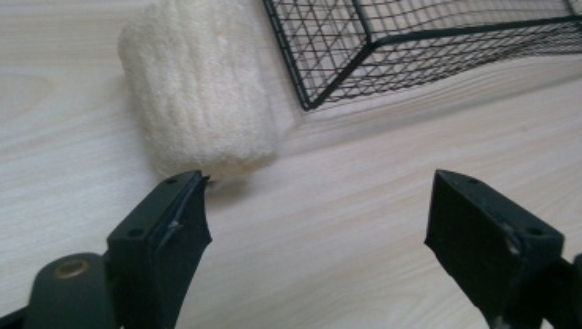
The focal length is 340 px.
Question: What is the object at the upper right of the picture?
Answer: It is a black wire mesh basket.

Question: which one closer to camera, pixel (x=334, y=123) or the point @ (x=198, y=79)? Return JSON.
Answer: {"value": "point @ (x=198, y=79)"}

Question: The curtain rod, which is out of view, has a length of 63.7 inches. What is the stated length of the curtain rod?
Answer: The stated length of the curtain rod is 63.7 inches.

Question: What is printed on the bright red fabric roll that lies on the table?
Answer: The fabric roll is cream rather than red, and no print is visible on it.

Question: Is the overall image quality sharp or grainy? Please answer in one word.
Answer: Grainy

